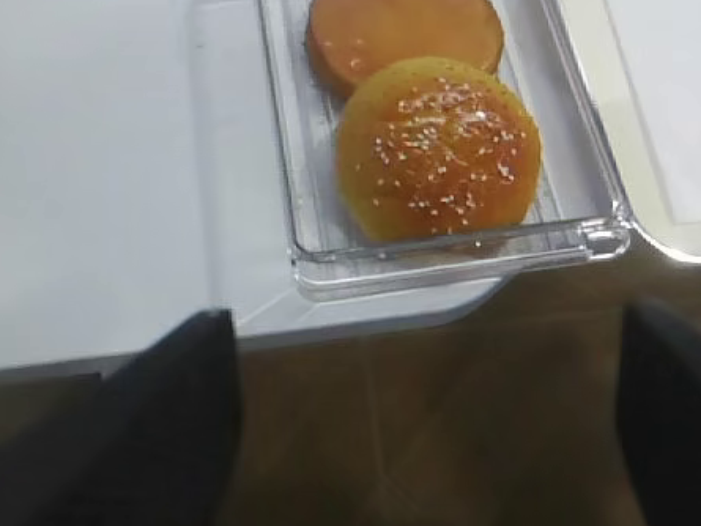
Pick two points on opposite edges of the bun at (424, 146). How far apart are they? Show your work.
Real span ≈ 8.8 cm
Edge pixels: (337, 159), (537, 131)
Apparent span = sqrt((537 - 337)^2 + (159 - 131)^2) = 202 px
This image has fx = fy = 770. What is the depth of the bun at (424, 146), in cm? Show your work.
Depth = focal length * real span / apparent span = 770 * 8.8 / 202 = 33.5 cm
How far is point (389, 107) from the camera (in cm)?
32.0
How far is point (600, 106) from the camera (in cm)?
39.0
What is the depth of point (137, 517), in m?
0.08
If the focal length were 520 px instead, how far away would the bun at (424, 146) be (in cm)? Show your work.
Depth = focal length * real span / apparent span = 520 * 8.8 / 202 = 22.7 cm
